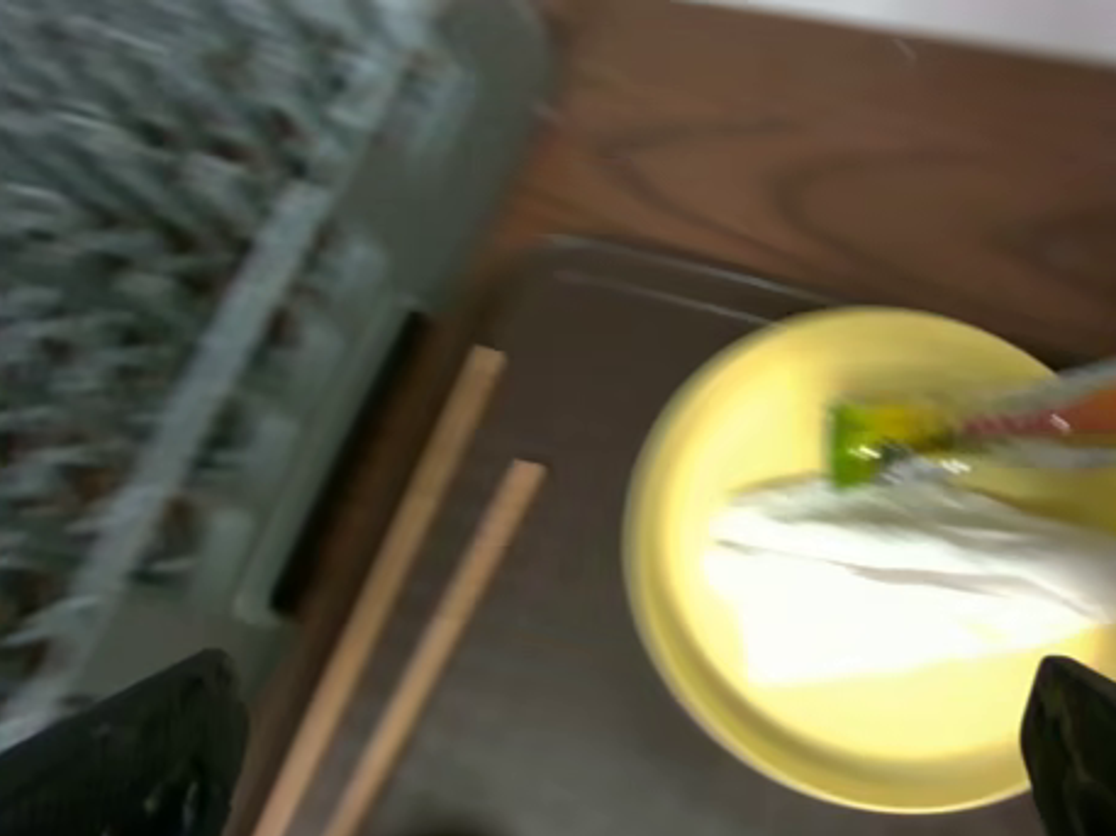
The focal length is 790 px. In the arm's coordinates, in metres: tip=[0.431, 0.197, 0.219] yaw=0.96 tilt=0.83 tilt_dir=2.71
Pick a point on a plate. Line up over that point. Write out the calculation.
Plate: pixel (900, 744)
Going straight down, the gripper lands at: (735, 743)
Error right in the picture ≈ 0.058 m
Error up in the picture ≈ 0.000 m
Picture right, in the arm's axes = (cos(yaw), sin(yaw)) = (cos(0.96), sin(0.96)) = (0.574, 0.819)
Picture up, in the arm's axes = (-sin(yaw), cos(yaw)) = (-0.819, 0.574)
Move = error right · picture right + error up · picture up = 0.058 · (0.574, 0.819) + 0.000 · (-0.819, 0.574) = (0.033, 0.048) m
Goal = tip + move = (0.431, 0.197) + (0.033, 0.048) = (0.464, 0.245) m
Distance to move = √(0.033² + 0.048²) = 0.058 m
Lined up before moving (within 0.02 m)? 0.058 ≥ 0.02, so no
